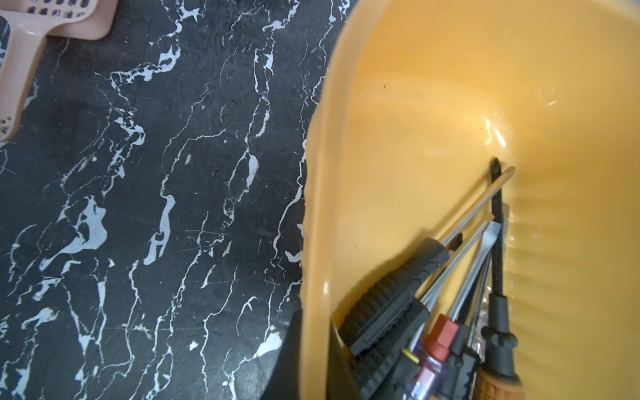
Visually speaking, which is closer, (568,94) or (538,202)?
(568,94)

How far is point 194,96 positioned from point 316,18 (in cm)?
14.1

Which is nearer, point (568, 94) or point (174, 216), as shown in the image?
point (568, 94)

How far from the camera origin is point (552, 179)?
0.139 metres

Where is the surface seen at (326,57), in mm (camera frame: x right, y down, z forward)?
(6, -130, 217)

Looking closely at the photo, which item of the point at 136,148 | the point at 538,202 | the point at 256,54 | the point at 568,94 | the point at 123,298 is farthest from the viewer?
the point at 256,54

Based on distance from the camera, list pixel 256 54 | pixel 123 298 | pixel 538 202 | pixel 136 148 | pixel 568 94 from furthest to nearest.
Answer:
pixel 256 54 → pixel 136 148 → pixel 123 298 → pixel 538 202 → pixel 568 94

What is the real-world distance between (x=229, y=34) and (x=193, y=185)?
0.467 ft

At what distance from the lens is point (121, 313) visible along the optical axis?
0.162m

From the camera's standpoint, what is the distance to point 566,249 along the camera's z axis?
0.132 m

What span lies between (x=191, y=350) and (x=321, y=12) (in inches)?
12.00

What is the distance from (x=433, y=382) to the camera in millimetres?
122

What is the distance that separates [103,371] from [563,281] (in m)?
0.299

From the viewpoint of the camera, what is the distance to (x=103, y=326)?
160mm

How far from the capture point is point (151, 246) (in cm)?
17.2

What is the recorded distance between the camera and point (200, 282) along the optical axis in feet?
0.562

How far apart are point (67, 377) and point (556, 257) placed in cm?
32.5

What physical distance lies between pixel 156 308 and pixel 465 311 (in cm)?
21.1

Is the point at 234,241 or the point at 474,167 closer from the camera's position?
the point at 474,167

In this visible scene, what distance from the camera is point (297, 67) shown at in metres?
0.213

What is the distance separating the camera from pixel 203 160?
18.8 centimetres

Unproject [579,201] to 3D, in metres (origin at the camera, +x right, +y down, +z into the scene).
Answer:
(0.148, 0.001, 0.131)

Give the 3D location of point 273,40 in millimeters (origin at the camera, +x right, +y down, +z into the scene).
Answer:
(-46, -146, 215)
